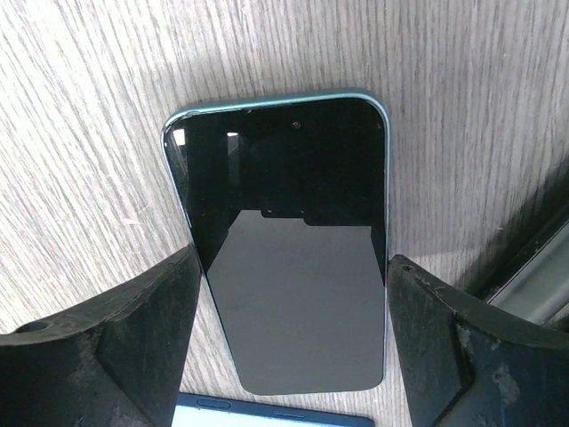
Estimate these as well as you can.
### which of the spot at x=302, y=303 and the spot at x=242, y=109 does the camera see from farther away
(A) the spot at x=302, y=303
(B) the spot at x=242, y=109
A

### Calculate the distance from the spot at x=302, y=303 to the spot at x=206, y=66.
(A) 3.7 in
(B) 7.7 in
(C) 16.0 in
A

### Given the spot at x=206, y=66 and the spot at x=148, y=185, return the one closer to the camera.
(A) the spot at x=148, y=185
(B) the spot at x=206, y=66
B

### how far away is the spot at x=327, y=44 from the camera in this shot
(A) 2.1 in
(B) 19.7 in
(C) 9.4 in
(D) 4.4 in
D

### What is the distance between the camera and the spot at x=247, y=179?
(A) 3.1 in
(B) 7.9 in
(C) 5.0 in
C

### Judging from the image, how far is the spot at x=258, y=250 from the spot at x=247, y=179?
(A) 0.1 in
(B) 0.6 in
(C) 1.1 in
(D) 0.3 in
C

